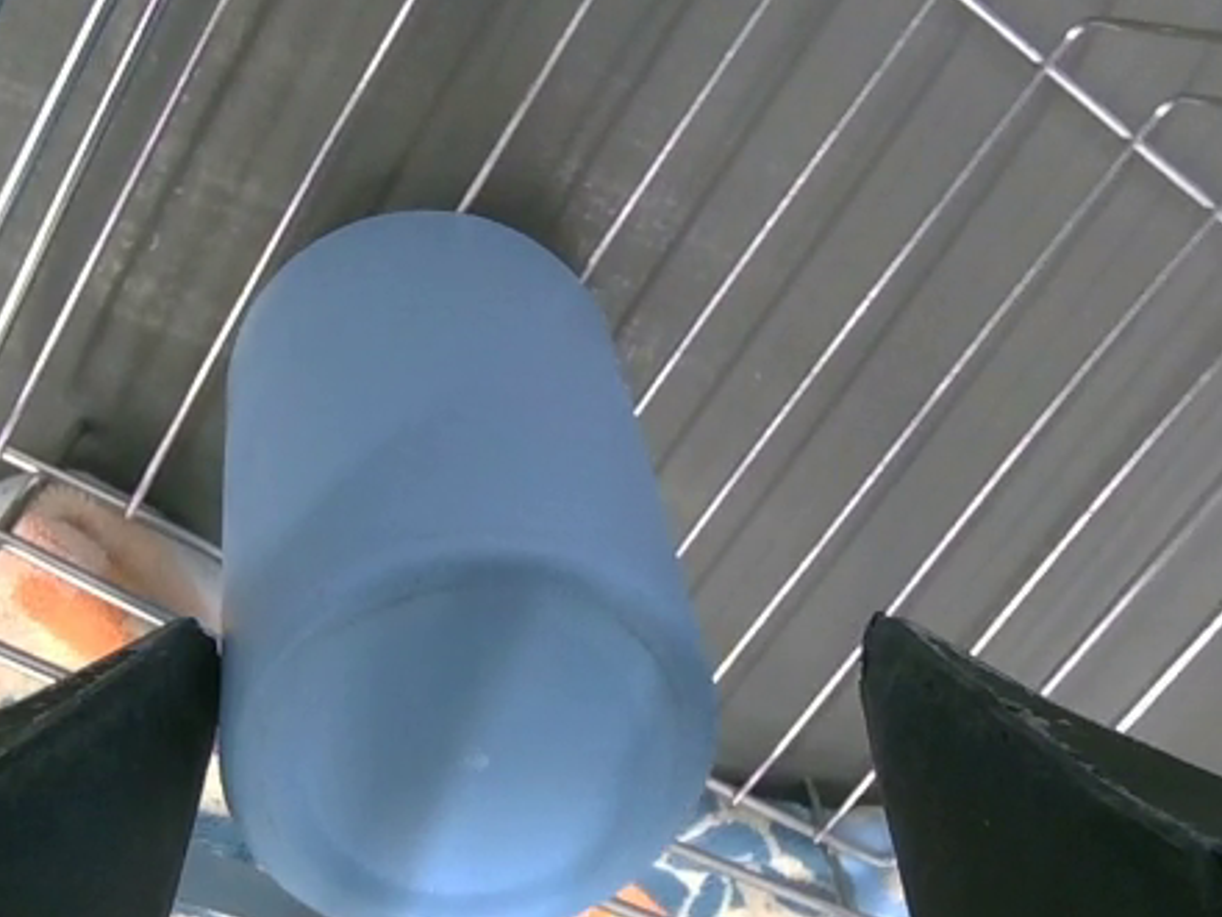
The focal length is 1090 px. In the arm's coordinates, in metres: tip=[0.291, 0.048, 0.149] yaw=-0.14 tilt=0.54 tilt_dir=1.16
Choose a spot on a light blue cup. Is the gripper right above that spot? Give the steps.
Light blue cup: pixel (470, 693)
Where the gripper would land: (539, 640)
Offset right in the picture ≈ -0.012 m
Offset up in the picture ≈ 0.003 m
Picture right, in the arm's axes = (cos(yaw), sin(yaw)) = (cos(-0.14), sin(-0.14)) = (0.990, -0.140)
Picture up, in the arm's axes = (-sin(yaw), cos(yaw)) = (0.140, 0.990)
Move = offset right × picture right + offset up × picture up = -0.012 × (0.990, -0.140) + 0.003 × (0.140, 0.990) = (-0.011, 0.005) m
Target = tip + move = (0.291, 0.048) + (-0.011, 0.005) = (0.280, 0.053) m
Distance to move = √((-0.011)² + 0.005²) = 0.012 m
Lined up (within 0.02 m)? 0.012 < 0.02, so yes
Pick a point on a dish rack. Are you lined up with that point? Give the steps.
Dish rack: pixel (1020, 287)
Where the gripper would land: (539, 640)
Offset right in the picture ≈ 0.142 m
Offset up in the picture ≈ 0.025 m
Picture right, in the arm's axes = (cos(yaw), sin(yaw)) = (cos(-0.14), sin(-0.14)) = (0.990, -0.140)
Picture up, in the arm's axes = (-sin(yaw), cos(yaw)) = (0.140, 0.990)
Move = offset right × picture right + offset up × picture up = 0.142 × (0.990, -0.140) + 0.025 × (0.140, 0.990) = (0.144, 0.005) m
Target = tip + move = (0.291, 0.048) + (0.144, 0.005) = (0.435, 0.053) m
Distance to move = √(0.144² + 0.005²) = 0.144 m
Lined up (within 0.02 m)? 0.144 ≥ 0.02, so no
